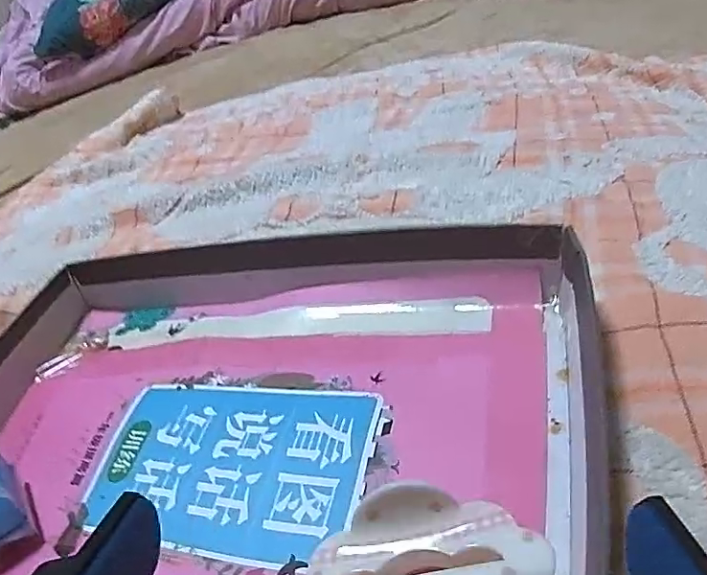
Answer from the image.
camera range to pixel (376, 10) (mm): 1302
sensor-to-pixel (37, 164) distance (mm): 882
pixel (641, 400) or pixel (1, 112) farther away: pixel (1, 112)
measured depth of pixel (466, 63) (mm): 665
